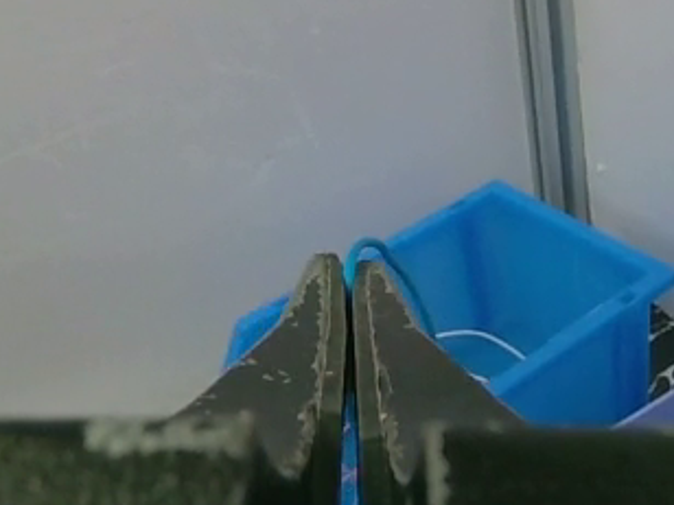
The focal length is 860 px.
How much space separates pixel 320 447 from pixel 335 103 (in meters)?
0.51

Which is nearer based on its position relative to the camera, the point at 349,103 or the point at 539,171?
the point at 349,103

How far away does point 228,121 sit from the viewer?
548 mm

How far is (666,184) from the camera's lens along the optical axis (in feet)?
1.76

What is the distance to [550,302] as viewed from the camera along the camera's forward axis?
0.57m

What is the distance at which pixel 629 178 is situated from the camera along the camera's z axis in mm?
576

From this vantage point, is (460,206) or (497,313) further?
(497,313)

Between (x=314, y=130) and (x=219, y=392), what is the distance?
489 millimetres

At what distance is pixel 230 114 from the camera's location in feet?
1.79

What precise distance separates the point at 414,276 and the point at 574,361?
0.447ft

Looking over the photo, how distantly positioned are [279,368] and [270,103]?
0.47m

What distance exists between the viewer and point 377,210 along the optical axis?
619mm

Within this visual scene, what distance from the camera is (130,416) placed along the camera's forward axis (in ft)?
2.08

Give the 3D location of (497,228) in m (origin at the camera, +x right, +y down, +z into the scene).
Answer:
(0.108, -0.017, 0.572)

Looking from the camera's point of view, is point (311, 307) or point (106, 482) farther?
point (311, 307)

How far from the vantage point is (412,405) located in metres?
0.09

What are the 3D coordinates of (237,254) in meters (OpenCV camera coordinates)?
(-0.069, 0.001, 0.599)

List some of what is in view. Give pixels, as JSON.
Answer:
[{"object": "thin blue cable", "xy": [370, 243]}]
